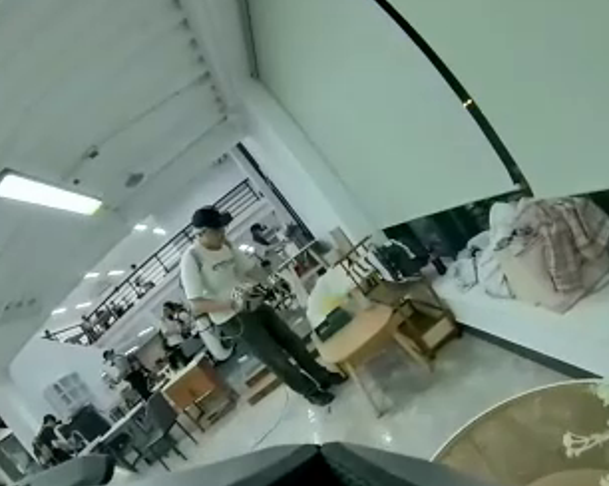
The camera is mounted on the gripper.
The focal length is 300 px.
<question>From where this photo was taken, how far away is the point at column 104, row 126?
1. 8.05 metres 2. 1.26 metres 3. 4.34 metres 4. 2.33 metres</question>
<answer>4</answer>
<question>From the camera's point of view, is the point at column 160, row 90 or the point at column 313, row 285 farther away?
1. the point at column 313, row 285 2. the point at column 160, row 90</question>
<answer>1</answer>
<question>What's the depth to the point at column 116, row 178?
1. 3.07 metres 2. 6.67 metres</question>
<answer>1</answer>
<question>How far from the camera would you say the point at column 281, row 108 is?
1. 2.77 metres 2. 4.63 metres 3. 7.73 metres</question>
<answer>1</answer>
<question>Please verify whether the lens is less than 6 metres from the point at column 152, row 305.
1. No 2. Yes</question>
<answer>2</answer>
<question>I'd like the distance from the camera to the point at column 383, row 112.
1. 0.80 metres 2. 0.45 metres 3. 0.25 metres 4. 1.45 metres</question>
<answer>4</answer>
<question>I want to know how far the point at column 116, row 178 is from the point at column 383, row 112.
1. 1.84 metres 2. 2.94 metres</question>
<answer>2</answer>
